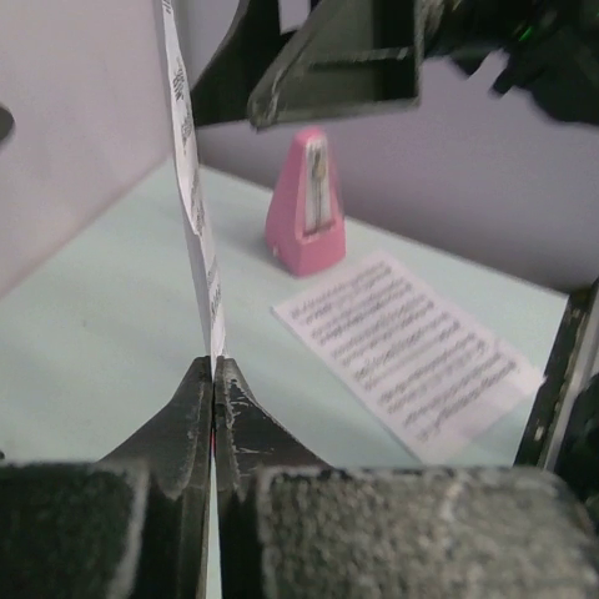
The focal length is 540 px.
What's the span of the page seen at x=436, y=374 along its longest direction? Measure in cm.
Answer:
29.4 cm
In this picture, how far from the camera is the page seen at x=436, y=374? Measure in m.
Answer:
0.678 m
